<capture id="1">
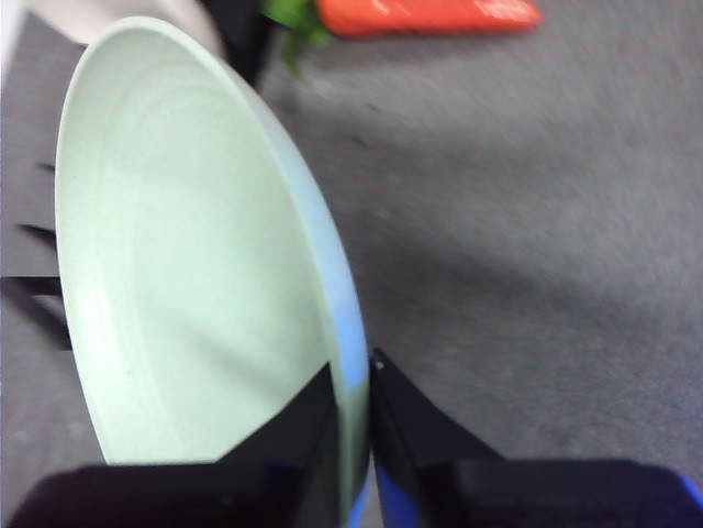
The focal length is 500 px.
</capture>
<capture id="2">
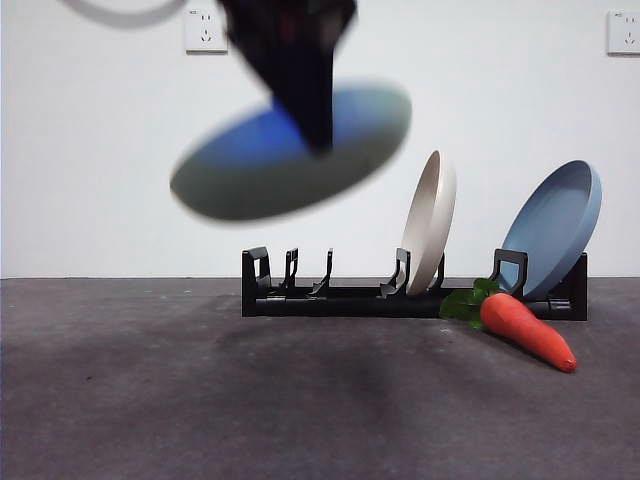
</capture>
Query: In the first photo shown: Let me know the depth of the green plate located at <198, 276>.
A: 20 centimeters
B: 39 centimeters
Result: A
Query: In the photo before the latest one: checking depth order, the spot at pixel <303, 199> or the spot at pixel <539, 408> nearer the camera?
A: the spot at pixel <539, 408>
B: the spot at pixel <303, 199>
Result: B
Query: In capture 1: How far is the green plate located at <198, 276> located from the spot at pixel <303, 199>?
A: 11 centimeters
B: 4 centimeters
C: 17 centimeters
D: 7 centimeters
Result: A
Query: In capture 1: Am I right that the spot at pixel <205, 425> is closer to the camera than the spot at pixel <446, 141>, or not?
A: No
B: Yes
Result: B
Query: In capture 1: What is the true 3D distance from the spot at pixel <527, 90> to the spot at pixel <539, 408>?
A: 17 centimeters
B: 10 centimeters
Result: A
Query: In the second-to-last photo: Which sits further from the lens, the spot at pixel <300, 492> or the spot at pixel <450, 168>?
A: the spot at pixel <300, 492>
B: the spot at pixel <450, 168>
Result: B
